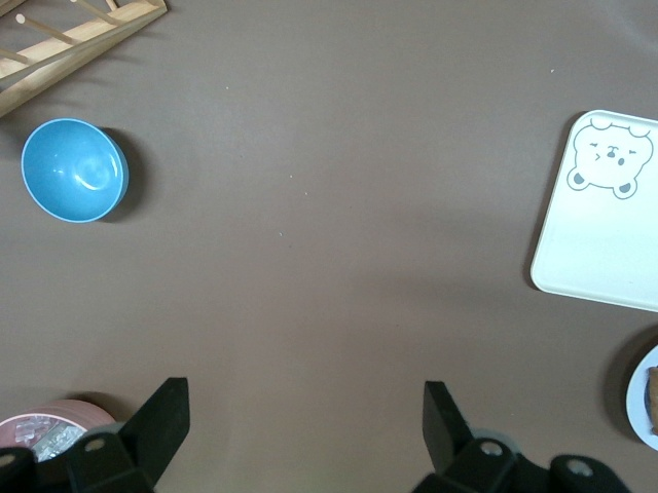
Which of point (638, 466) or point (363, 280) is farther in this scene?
point (638, 466)

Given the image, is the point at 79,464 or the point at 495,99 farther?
the point at 495,99

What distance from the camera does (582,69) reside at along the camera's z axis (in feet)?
1.795

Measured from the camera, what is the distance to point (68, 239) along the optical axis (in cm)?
59.2

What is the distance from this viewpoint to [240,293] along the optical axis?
60.8cm

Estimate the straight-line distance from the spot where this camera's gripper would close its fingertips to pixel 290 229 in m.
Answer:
0.438

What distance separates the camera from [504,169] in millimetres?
573

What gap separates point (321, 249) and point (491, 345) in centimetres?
30.9

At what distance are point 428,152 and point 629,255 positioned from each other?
1.129 feet

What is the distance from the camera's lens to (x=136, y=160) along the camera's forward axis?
57.0cm

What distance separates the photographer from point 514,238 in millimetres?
592

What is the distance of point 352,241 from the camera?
1.945ft

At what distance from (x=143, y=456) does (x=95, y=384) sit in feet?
2.079

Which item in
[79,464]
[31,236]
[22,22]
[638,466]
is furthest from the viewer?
[638,466]

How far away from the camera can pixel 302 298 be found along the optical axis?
1.999 feet

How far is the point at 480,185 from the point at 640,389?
1.318 ft

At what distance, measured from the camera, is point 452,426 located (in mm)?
117

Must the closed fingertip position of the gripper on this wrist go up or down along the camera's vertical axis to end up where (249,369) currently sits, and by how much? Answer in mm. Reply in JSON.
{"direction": "down", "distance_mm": 126}

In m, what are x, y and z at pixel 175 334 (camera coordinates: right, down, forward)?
(-0.245, 0.130, 0.620)

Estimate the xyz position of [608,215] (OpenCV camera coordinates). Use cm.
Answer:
(40.6, -5.3, 58.2)

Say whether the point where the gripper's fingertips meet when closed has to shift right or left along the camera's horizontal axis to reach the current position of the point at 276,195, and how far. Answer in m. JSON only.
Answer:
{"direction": "left", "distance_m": 0.071}

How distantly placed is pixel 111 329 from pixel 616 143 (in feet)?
2.627

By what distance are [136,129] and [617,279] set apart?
745 mm

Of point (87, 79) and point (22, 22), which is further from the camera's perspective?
point (87, 79)

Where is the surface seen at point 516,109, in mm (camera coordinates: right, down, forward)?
(259, -200, 557)

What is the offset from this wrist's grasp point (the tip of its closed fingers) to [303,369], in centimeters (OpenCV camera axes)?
(-3.5, 12.5, 46.7)

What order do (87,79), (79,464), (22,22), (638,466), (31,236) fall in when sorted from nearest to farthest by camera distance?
(79,464)
(22,22)
(87,79)
(31,236)
(638,466)
